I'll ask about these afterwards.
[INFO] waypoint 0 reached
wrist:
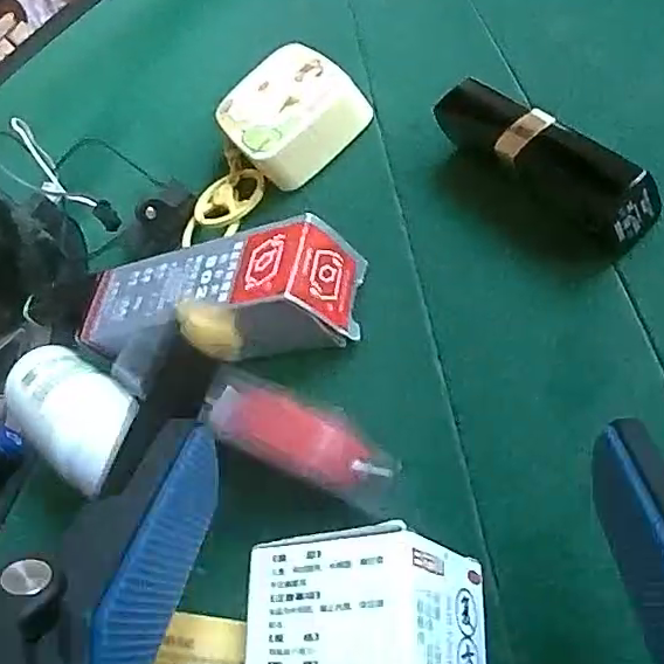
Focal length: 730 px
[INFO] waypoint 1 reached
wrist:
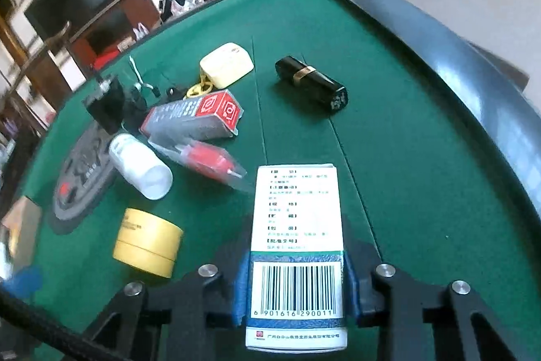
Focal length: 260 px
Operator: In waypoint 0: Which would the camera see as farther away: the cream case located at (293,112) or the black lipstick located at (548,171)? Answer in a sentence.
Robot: Of the cream case located at (293,112) and the black lipstick located at (548,171), the more distant from the viewpoint is the cream case.
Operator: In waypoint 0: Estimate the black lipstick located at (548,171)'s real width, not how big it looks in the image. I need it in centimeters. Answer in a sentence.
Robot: The true width of the black lipstick located at (548,171) is 1.9 cm.
